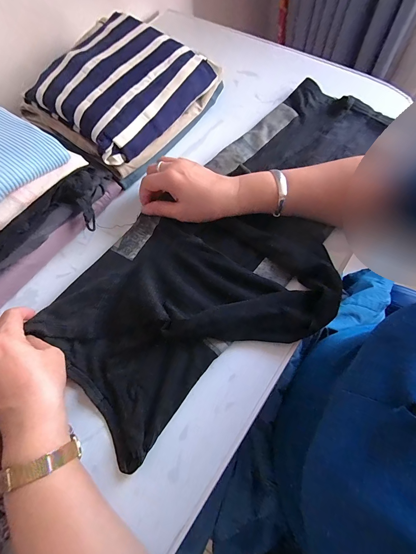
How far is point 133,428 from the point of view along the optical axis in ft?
0.938

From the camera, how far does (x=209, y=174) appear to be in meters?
0.359

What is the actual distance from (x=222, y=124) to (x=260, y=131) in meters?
0.075

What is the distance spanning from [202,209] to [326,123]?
274 millimetres

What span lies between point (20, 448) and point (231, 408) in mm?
193

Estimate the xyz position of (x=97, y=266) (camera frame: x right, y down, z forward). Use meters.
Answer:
(-0.143, -0.013, 0.365)

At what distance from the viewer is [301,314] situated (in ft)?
1.027

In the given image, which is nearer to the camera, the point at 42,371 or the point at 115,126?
the point at 42,371

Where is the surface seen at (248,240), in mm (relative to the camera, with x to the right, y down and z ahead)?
(52, -47, 364)

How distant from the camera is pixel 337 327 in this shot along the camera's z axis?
0.454 meters

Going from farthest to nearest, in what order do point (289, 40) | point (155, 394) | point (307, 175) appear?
1. point (289, 40)
2. point (307, 175)
3. point (155, 394)

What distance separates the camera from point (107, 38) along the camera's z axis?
430 mm

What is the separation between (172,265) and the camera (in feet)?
1.153

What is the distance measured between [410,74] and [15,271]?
1457 millimetres

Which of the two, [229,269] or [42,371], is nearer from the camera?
[42,371]

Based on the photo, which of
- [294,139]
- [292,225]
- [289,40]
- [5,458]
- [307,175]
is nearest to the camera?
[5,458]

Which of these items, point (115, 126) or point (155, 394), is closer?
point (155, 394)

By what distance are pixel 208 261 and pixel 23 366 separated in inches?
8.53

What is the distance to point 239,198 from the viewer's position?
0.345 metres

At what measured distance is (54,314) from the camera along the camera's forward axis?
33.3cm

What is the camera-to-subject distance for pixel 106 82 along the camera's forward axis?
0.386 metres

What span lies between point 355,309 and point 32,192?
490 millimetres

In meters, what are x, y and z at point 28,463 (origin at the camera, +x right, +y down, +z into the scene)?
(-0.144, 0.150, 0.226)
